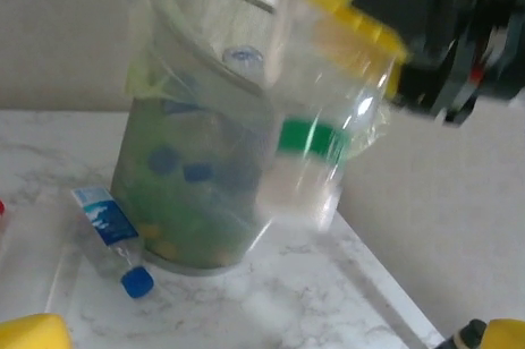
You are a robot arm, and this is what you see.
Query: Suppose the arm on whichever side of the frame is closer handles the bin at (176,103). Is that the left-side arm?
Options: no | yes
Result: yes
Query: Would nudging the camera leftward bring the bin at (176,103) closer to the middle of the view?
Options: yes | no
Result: yes
